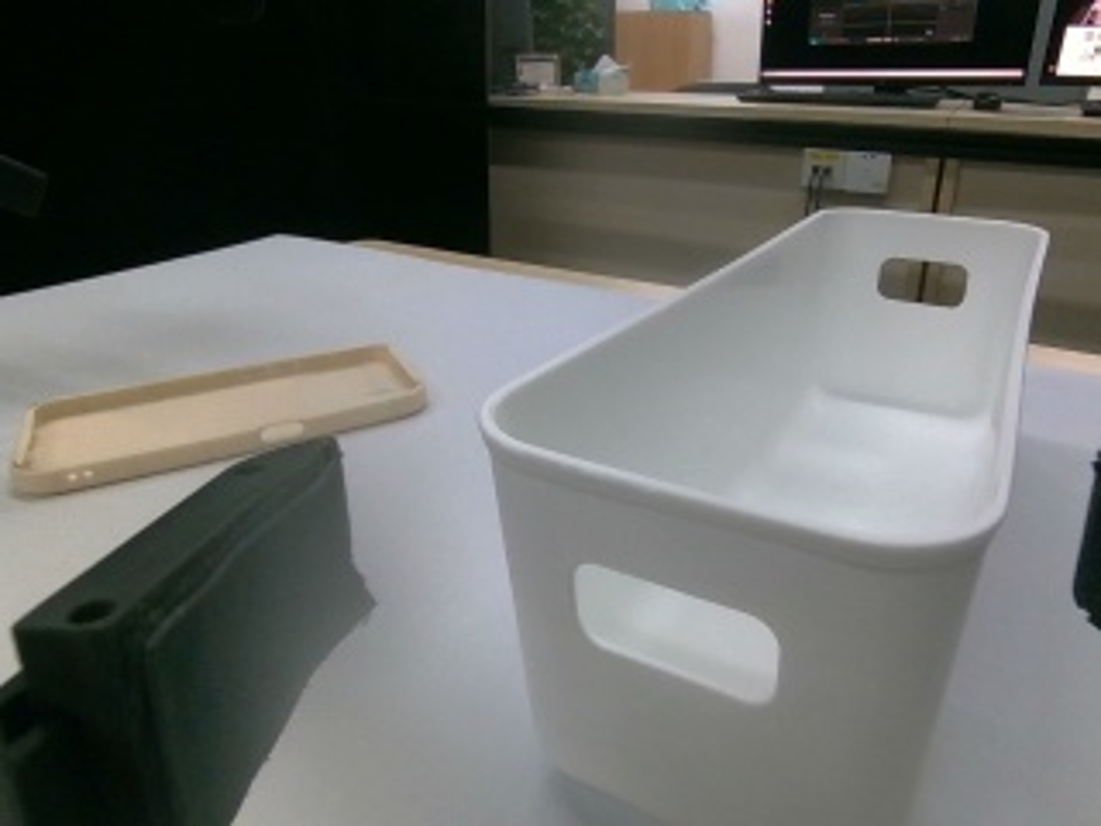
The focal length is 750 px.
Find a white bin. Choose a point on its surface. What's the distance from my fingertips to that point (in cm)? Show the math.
Where the fingertips would meet: pixel (704, 455), depth ≈ 11.2 cm
White bin: pixel (751, 456), depth ≈ 31.3 cm
Forward = object depth − fingertip depth = 31.3 − 11.2 = 20.1 cm
Right of the fingertips ≈ 3.6 cm
Down from the fingertips ≈ 1.2 cm
Straight-line distance = √(forward² + right² + down²) = √(20.1² + 3.6² + 1.2²) = 20.5 cm
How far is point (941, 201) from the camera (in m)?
1.448
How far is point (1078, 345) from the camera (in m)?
1.438
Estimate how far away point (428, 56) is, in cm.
142.5
